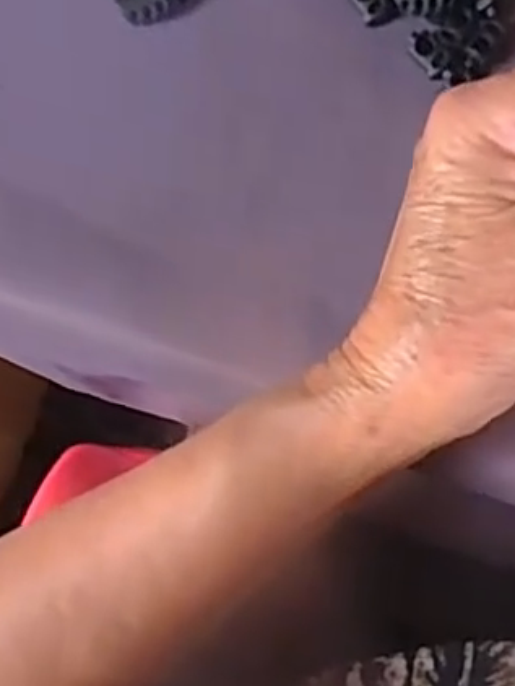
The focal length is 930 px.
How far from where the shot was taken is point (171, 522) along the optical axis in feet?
0.835

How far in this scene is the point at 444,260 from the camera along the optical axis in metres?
0.230

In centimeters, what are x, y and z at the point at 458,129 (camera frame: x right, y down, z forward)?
(5.0, -5.2, 23.3)

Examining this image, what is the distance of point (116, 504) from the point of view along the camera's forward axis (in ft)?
0.852

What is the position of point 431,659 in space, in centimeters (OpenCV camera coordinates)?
(6.3, 11.5, 32.3)

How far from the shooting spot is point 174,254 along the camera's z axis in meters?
0.323

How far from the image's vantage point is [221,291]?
1.039 ft

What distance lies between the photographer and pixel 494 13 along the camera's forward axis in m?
0.303

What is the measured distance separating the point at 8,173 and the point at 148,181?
48 mm

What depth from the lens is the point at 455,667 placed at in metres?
0.315

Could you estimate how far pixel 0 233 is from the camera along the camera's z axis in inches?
13.35

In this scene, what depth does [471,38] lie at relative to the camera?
0.989 ft

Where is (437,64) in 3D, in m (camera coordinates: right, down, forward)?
(0.058, -0.088, 0.302)
